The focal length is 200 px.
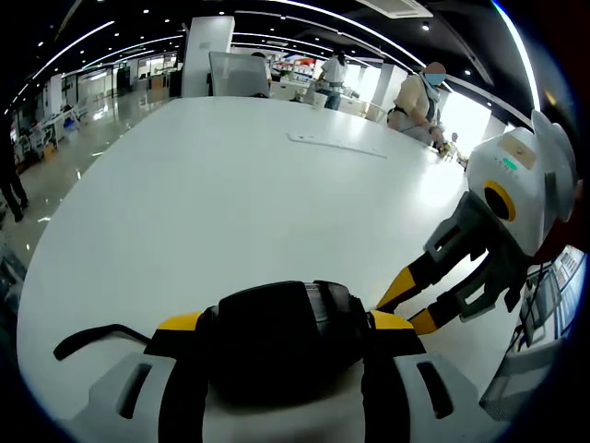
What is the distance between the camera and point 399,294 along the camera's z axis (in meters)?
0.14

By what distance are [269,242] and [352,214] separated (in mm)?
134

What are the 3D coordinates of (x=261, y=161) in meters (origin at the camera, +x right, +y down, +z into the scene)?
(-0.053, -0.116, 0.328)

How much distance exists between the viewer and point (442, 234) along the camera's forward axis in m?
0.12

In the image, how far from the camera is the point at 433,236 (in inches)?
5.22

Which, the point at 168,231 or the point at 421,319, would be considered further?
the point at 168,231

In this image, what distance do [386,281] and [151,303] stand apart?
0.778 feet

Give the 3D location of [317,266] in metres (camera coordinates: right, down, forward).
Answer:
(0.027, 0.040, 0.195)

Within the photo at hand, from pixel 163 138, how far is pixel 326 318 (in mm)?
471

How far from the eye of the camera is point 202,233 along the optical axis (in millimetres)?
193

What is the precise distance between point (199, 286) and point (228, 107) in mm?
696

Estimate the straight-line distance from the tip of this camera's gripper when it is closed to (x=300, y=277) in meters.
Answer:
0.07

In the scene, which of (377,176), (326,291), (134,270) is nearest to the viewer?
(326,291)

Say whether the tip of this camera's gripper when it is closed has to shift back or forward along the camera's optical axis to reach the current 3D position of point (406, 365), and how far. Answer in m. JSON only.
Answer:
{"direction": "back", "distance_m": 0.064}

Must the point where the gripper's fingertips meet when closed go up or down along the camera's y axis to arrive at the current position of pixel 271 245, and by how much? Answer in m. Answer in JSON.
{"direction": "up", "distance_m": 0.039}

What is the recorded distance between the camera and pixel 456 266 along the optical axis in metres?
0.24

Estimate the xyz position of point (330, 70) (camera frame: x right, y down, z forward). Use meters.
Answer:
(0.500, -1.993, 1.876)

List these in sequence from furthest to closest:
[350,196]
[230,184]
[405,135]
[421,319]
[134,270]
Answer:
[405,135] > [350,196] > [230,184] > [134,270] > [421,319]

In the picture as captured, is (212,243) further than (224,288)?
Yes

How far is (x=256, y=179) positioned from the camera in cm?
28.3

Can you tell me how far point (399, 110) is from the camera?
43.19 inches

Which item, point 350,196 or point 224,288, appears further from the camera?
point 350,196

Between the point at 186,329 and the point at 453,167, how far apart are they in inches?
60.90

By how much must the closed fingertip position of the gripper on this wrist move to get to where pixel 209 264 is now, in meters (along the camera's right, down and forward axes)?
(-0.080, -0.024, 0.054)

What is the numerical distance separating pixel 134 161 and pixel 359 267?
41.2 centimetres

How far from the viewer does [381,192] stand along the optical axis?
34.6 cm

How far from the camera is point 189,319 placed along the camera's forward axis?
0.278 feet
